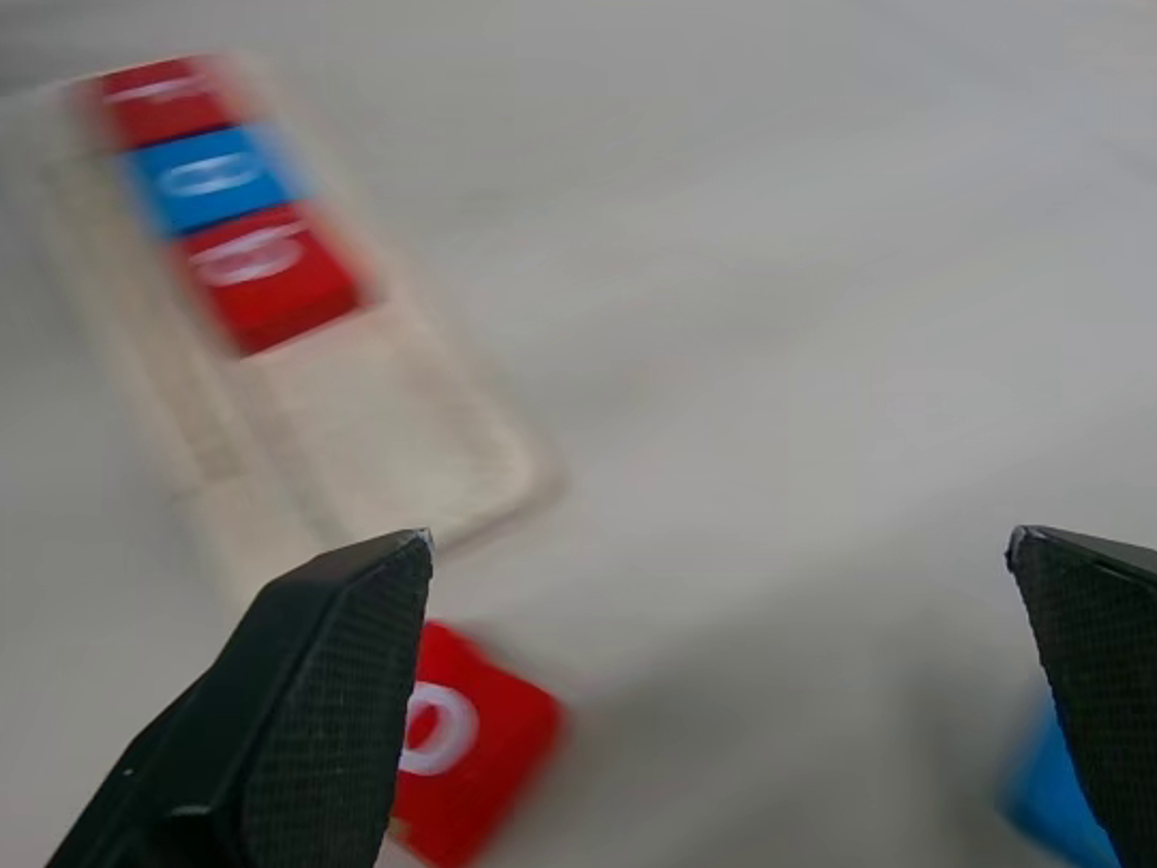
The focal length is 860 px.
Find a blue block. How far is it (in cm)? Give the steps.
Position in the image: (196, 183)
Edges: (145, 197), (278, 155)
Apparent span = √((278 - 145)² + (197 - 155)²) = 139 px
True span ≈ 3.1 cm
Distance = focal length · true span / apparent span = 860 · 3.1 / 139 = 19.2 cm
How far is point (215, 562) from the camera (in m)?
0.153
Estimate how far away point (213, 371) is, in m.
0.176
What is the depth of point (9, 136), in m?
0.213
